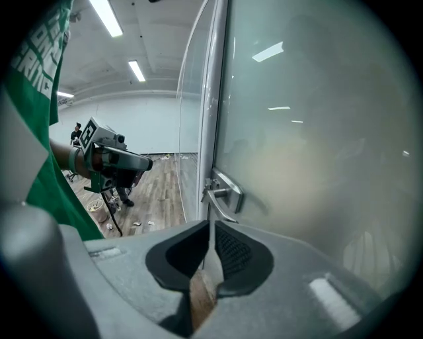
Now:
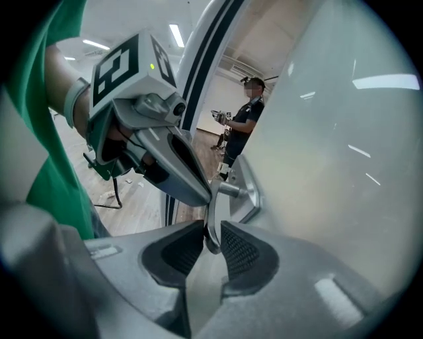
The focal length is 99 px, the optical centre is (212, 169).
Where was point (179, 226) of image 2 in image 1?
on the gripper
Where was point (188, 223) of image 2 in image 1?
on the gripper
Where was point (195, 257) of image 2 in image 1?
on the gripper
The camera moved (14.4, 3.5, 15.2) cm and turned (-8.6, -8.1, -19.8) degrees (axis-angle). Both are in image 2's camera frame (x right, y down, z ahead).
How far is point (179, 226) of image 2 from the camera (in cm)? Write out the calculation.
Match in image 1: it moves with the camera, so can't triangulate
Estimated depth ≈ 7.1 cm
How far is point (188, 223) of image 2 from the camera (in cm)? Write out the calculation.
Match in image 1: it moves with the camera, so can't triangulate
Estimated depth ≈ 7.8 cm
